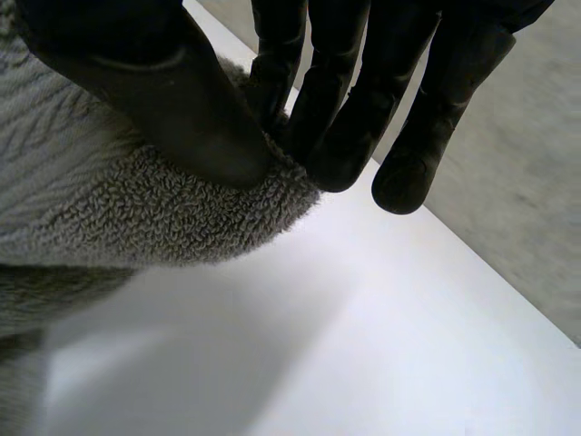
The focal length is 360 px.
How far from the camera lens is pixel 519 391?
0.38 m

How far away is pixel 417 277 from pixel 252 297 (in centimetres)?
22.3

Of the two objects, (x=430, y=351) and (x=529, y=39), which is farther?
(x=529, y=39)

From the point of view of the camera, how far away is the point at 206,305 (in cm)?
28.2

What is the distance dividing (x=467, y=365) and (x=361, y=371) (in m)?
0.14

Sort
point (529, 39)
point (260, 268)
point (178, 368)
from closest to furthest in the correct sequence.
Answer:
point (178, 368) < point (260, 268) < point (529, 39)

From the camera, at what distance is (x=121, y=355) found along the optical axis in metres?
0.23

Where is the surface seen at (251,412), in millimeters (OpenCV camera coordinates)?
(-25, 137, 247)

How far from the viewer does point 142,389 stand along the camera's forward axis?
0.738ft

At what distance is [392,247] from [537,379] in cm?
22.3

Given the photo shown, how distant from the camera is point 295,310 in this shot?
1.049 feet

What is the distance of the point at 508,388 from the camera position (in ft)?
1.23

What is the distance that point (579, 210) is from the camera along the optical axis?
1.633 ft

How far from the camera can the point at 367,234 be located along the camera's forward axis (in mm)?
433

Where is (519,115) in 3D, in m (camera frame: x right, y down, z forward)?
(0.335, -0.143, 0.510)

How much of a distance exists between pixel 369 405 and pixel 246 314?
12.5cm

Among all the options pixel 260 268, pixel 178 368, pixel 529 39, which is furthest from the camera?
pixel 529 39

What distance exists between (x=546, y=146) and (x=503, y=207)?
10.3 cm

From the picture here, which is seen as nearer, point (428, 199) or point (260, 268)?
point (260, 268)

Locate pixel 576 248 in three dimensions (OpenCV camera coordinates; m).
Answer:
(0.416, 0.048, 0.509)

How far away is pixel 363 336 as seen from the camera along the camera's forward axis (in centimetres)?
33.6

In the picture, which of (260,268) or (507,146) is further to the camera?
(507,146)

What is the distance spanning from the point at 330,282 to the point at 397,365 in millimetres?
97
